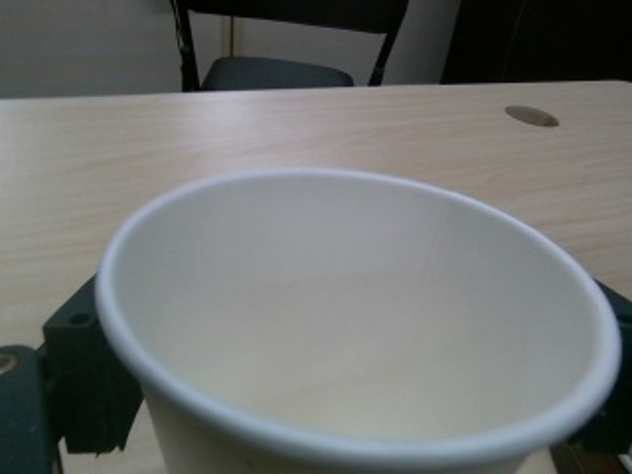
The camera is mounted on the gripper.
Q: How far do you reckon the cup located at column 360, row 326 is from the surface at column 239, row 168?
A: 190 millimeters.
Q: Give the depth of the cup located at column 360, row 326 relative to the camera.
A: 99 millimeters.
Q: Report the depth value at the surface at column 465, row 182.
A: 297 millimeters.
Q: The surface at column 105, row 407 is how far from the camera?
A: 68 millimeters.
Q: the surface at column 26, row 133 or the surface at column 439, row 42 nearer to camera
A: The surface at column 26, row 133.
Q: Determine the additional camera distance of the surface at column 305, row 40 over the surface at column 415, row 234.
A: 1359 millimeters.
Q: Give me the depth of the surface at column 239, row 168.
A: 269 millimeters.
